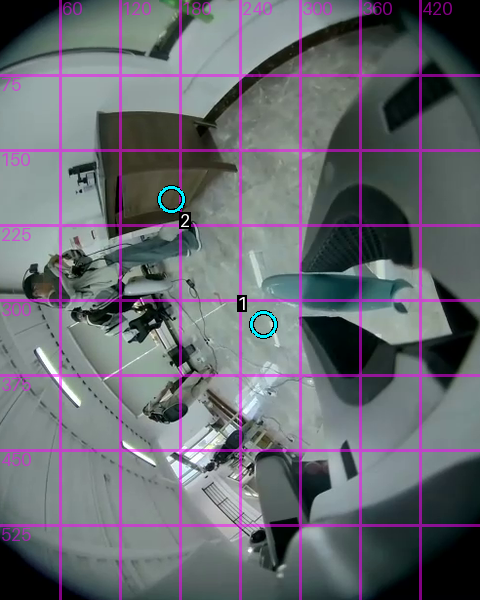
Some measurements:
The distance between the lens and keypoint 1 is one hundred twenty-eight centimetres.
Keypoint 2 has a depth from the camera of seventy-eight centimetres.
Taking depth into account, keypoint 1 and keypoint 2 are one hundred twenty centimetres apart.
